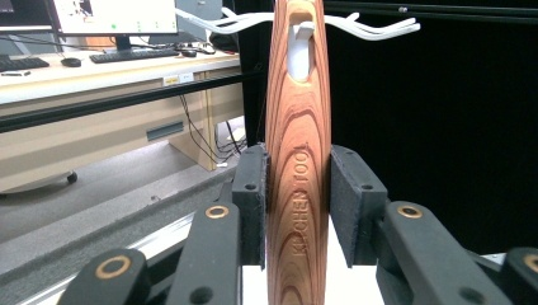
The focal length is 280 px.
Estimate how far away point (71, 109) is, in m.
0.907
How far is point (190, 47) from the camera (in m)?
1.733
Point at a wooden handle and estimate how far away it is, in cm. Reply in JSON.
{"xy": [297, 128], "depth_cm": 9.7}
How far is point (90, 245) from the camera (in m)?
1.329
